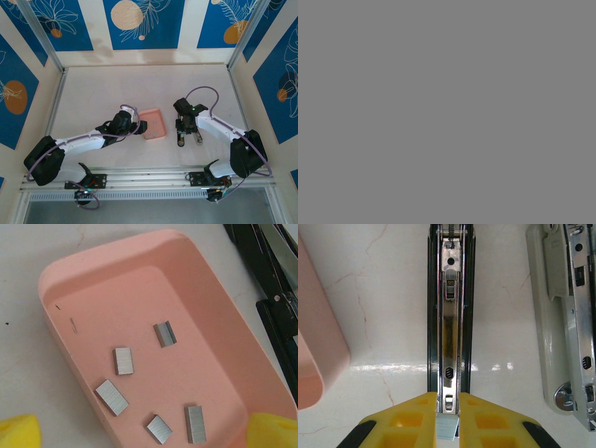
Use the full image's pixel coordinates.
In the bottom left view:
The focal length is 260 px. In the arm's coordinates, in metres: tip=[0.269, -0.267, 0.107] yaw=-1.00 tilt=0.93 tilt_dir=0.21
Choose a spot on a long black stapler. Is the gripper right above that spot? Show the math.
Long black stapler: pixel (287, 324)
Going straight down, the gripper lands at: (85, 432)
Offset right in the picture ≈ 0.190 m
Offset up in the picture ≈ 0.099 m
Picture right, in the arm's axes = (cos(yaw), sin(yaw)) = (cos(-1.00), sin(-1.00)) = (0.540, -0.841)
Picture up, in the arm's axes = (-sin(yaw), cos(yaw)) = (0.841, 0.540)
Move = offset right × picture right + offset up × picture up = 0.190 × (0.540, -0.841) + 0.099 × (0.841, 0.540) = (0.186, -0.106) m
Goal = tip + move = (0.269, -0.267) + (0.186, -0.106) = (0.455, -0.373) m
Length of the move = √(0.186² + (-0.106)²) = 0.214 m
Lined up (within 0.02 m)? 0.214 ≥ 0.02, so no
